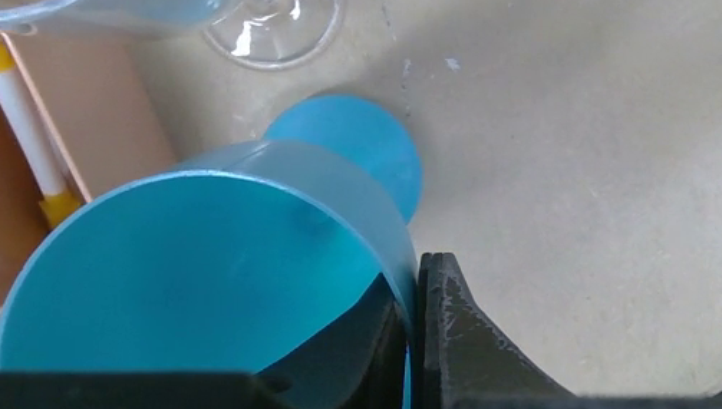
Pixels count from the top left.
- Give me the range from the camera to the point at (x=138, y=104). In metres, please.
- 0.283 m or so.
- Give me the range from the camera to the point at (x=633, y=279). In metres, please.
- 0.307 m or so.
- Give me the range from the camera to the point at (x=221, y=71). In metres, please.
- 0.293 m or so.
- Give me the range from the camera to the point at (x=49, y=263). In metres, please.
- 0.126 m or so.
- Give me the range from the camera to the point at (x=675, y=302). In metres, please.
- 0.309 m or so.
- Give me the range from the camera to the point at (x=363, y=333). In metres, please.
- 0.099 m or so.
